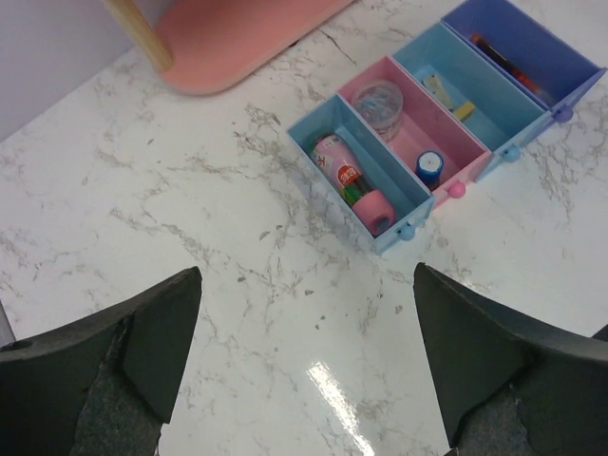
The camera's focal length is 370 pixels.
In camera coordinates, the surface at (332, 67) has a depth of 52.0 cm.
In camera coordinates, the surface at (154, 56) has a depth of 50.0 cm.
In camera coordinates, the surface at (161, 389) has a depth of 11.0 cm.
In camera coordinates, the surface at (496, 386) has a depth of 8.4 cm.
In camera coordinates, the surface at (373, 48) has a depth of 51.8 cm.
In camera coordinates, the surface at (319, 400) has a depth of 40.6 cm.
